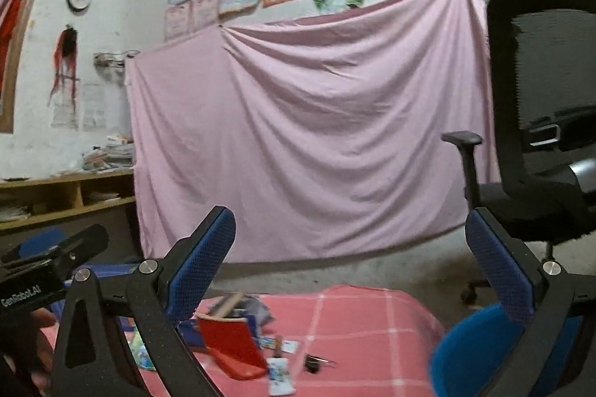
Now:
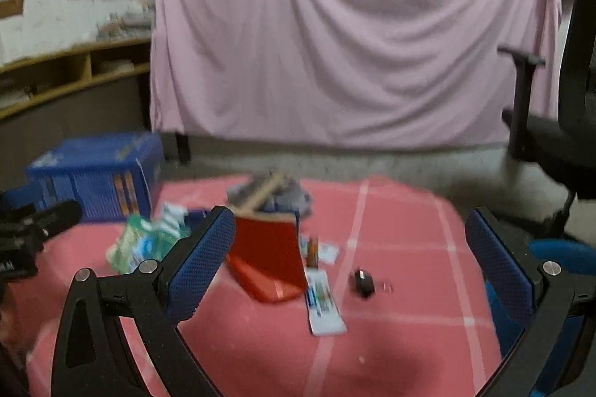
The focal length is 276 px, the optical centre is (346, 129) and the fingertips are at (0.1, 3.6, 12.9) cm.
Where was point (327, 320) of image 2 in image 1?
[282, 387]
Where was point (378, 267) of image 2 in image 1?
[327, 351]
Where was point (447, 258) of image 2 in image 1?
[387, 339]
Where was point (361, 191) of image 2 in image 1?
[320, 297]
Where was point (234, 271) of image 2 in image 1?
[213, 357]
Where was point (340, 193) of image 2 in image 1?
[302, 301]
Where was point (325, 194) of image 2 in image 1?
[288, 303]
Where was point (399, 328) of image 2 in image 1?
[338, 390]
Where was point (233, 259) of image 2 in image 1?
[212, 349]
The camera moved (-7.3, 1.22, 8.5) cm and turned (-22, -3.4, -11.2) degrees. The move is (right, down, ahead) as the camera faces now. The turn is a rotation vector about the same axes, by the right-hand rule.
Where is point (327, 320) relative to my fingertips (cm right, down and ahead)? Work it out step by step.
Same point in image 1: (282, 387)
Lens distortion: too large to triangulate
Estimated depth ≈ 16.1 cm
Right of the camera ≈ -1.4 cm
Down from the camera ≈ 13.6 cm
Offset = (right, down, depth) - fingertips = (-1.4, 13.6, 16.1) - (0.1, 3.6, 12.9) = (-1.5, 10.0, 3.2) cm
If I closed now, would that point be between the fingertips? no
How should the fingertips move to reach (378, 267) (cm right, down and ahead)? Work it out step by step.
Same point in image 1: (327, 351)
Lens distortion: too large to triangulate
Estimated depth ≈ 23.0 cm
Right of the camera ≈ 2.9 cm
Down from the camera ≈ 12.7 cm
Offset = (right, down, depth) - fingertips = (2.9, 12.7, 23.0) - (0.1, 3.6, 12.9) = (2.8, 9.1, 10.1) cm
If I closed now, would that point be between the fingertips? no
